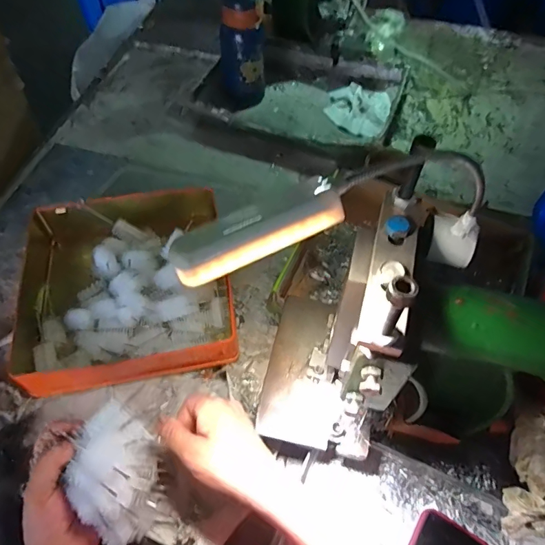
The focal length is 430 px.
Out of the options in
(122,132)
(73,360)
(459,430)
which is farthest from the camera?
(122,132)

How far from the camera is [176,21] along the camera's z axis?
3.630 feet

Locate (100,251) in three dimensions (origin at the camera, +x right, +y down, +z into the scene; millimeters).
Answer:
(-225, -27, 567)

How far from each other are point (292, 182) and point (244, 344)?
0.309 meters

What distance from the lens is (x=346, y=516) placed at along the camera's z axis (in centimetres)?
45.9

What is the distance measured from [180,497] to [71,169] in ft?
1.835

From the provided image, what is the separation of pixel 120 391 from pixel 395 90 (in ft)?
2.461

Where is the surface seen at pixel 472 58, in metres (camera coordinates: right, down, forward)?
(0.448, -0.479, 0.959)

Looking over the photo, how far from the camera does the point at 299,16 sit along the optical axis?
0.879 m

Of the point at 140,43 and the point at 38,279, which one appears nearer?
the point at 38,279

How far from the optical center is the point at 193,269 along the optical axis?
194mm

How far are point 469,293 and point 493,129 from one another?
0.662m

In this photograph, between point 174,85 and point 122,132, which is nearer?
point 122,132

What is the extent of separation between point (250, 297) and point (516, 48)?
35.02 inches

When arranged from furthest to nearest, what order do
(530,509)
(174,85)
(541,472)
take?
(174,85) → (541,472) → (530,509)

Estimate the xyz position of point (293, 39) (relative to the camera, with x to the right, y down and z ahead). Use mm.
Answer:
(45, -487, 907)

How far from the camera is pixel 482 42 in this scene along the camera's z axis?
0.989 meters

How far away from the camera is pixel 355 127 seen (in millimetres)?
807

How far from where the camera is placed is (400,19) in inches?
33.75

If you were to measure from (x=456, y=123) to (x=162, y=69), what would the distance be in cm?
61.7

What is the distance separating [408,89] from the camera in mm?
884

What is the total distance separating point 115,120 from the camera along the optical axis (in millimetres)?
833

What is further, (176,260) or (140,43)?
(140,43)
